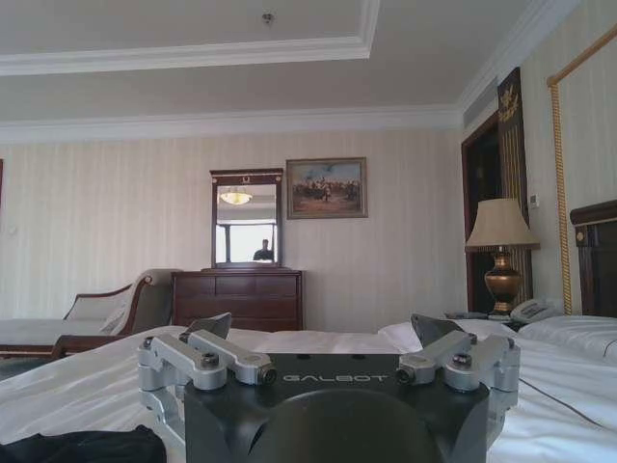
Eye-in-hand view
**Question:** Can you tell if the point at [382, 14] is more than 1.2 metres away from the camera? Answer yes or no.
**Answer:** Yes.

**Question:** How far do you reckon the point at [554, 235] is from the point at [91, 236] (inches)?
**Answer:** 157.7 inches.

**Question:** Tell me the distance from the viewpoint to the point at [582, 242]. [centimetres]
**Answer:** 181.5 centimetres.

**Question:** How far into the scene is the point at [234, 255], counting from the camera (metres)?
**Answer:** 3.720 metres.

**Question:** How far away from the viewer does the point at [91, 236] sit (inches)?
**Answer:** 151.9 inches.

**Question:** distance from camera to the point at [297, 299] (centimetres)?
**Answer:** 320.9 centimetres.

